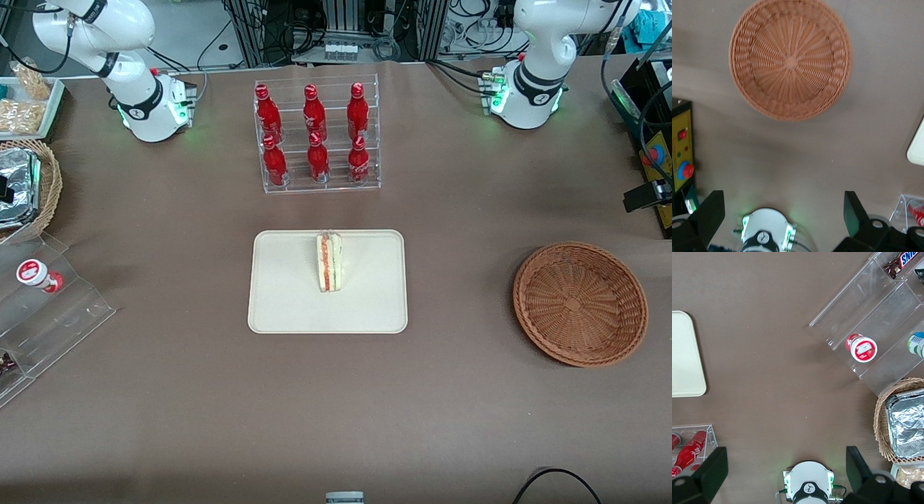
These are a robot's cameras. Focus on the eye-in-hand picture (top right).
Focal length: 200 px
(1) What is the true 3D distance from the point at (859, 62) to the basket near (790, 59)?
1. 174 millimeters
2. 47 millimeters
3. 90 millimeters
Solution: 1
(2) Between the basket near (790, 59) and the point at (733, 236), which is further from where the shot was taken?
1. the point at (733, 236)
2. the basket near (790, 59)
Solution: 1
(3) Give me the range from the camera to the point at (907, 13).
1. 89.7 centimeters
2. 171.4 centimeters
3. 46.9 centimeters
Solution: 3
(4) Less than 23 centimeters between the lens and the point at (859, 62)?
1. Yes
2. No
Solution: 2
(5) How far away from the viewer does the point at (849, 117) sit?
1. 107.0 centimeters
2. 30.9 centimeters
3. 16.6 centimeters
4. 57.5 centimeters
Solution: 4
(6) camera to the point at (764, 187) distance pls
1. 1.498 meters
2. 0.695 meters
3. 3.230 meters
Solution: 2
